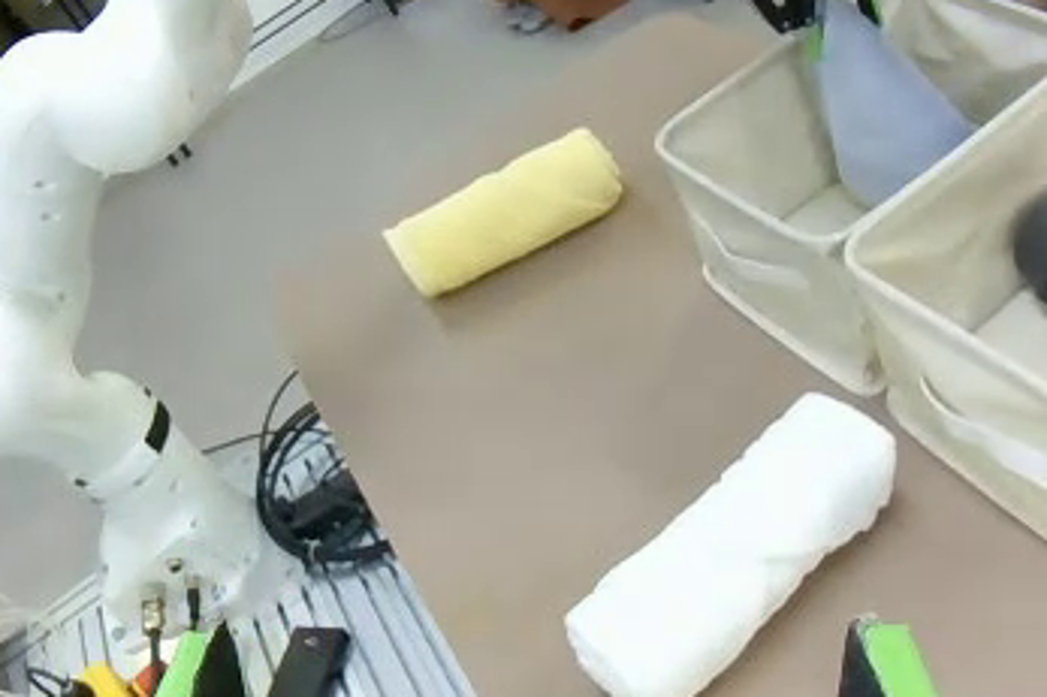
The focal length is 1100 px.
In a top-to-bottom list of what's in the photo, would the white roll at (731, 550) be placed after the yellow roll at (505, 209)? Answer: Yes
In photo terms, if a rope tied to the white roll at (731, 550) is pulled leftwards, does the white roll at (731, 550) move toward the centre or away from the centre? Answer: Toward the centre
Sweeping your eyes across the image from right to left, which do you reach first, the white roll at (731, 550) or the yellow roll at (505, 209)? Answer: The white roll
If this photo were flipped upside down, would the white roll at (731, 550) appear above the yellow roll at (505, 209)? Answer: Yes
